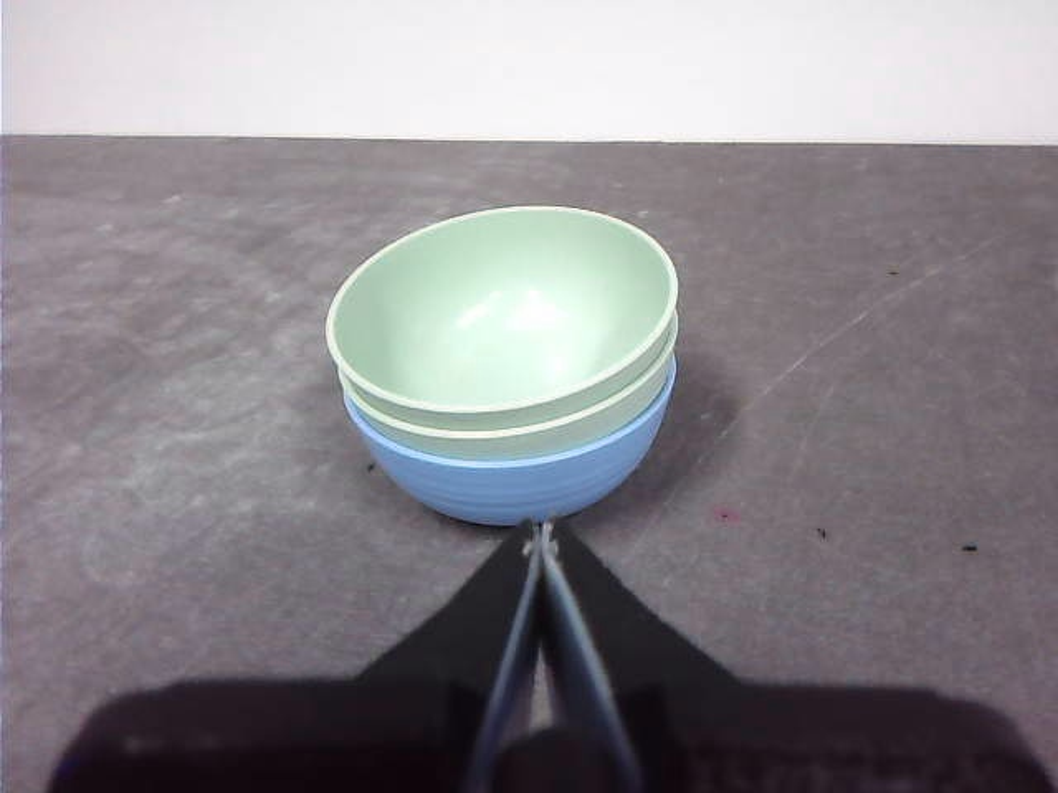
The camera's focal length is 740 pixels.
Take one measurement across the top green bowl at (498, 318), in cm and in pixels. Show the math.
Physical size ~ 12.9 cm
Edges: (329, 350), (676, 285)
Size in the image = sqrt((676 - 329)**2 + (350 - 285)**2) = 353 px
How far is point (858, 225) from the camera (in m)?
0.537
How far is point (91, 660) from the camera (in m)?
0.261
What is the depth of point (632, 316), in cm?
31.7
